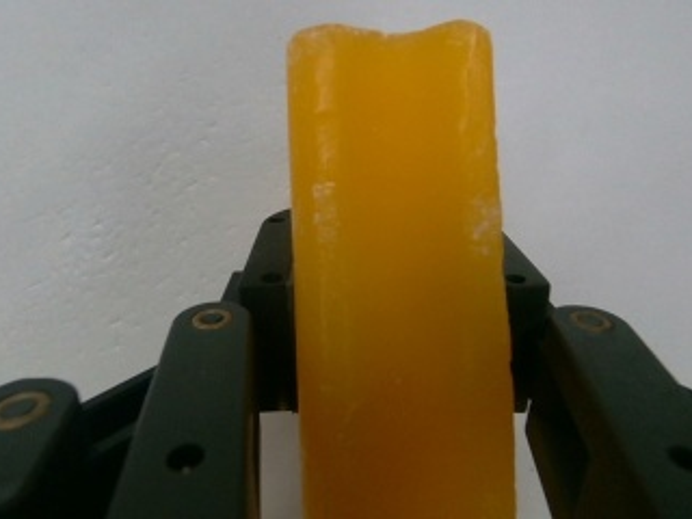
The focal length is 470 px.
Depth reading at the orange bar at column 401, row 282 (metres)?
~0.063 meters
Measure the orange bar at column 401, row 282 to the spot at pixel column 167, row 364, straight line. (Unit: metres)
~0.035 meters
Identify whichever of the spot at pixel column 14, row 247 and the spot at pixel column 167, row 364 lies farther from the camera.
The spot at pixel column 14, row 247
